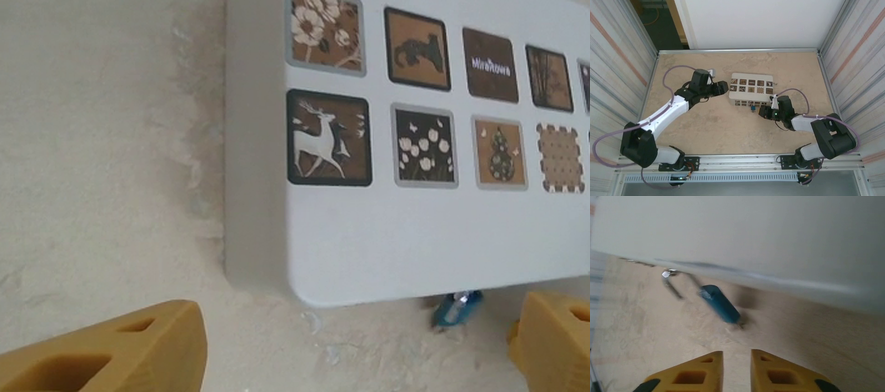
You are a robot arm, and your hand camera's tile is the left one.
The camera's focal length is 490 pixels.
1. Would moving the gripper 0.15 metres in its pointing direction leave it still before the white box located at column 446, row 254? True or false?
False.
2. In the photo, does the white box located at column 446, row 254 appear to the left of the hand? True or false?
False.
